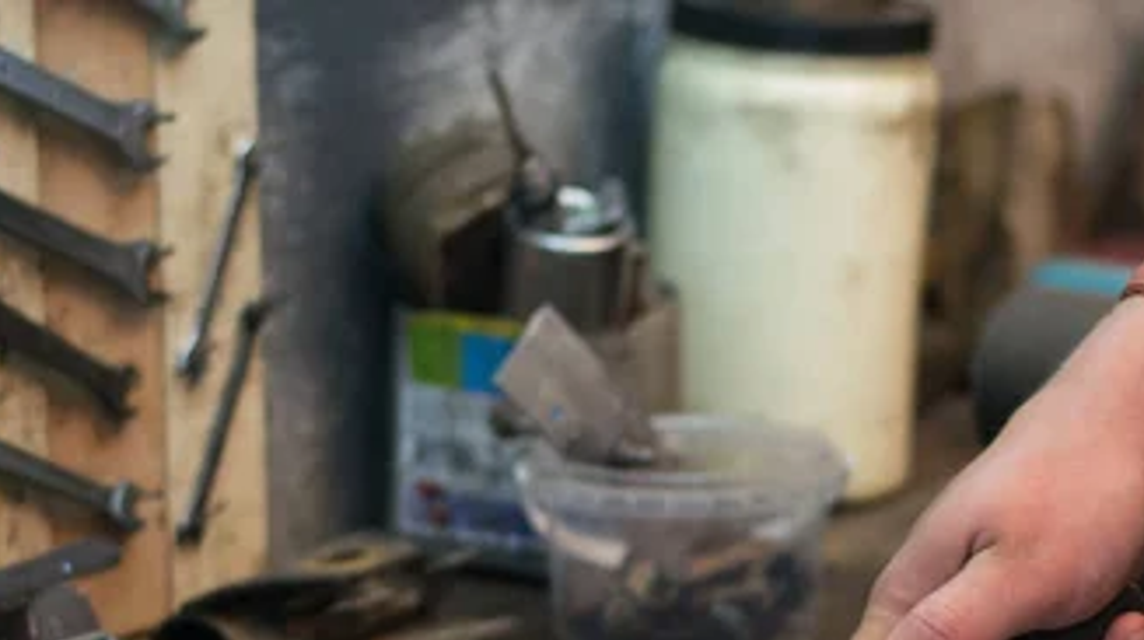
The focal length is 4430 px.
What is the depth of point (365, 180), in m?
2.00
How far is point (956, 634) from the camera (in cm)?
150.2
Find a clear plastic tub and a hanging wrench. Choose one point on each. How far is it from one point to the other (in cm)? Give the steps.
Clear plastic tub: pixel (690, 540), depth ≈ 188.9 cm
Hanging wrench: pixel (222, 421), depth ≈ 188.4 cm
Offset across the image ≈ 20.5 cm
Depth offset = 188.9 − 188.4 = 0.5 cm
Distance = √(offset across the image² + depth offset²) = √(20.5² + 0.5²) = 20.5 cm
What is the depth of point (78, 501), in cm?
181.4
